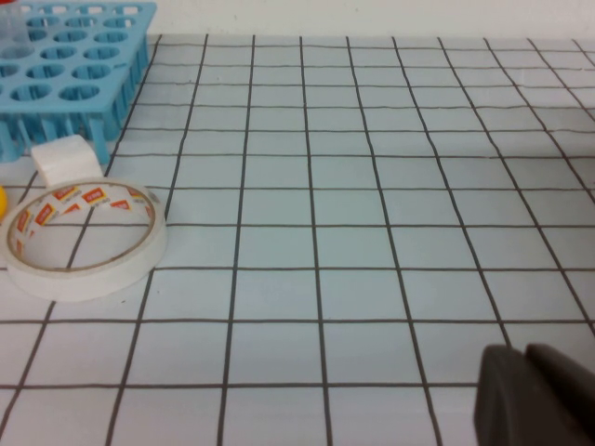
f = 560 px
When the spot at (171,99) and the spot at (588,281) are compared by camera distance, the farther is the spot at (171,99).
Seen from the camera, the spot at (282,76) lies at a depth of 47.4 centimeters.
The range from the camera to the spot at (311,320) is 28.0 centimeters.
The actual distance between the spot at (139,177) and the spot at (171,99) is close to 10.2 centimeters.
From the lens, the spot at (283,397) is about 24.8 centimeters away.
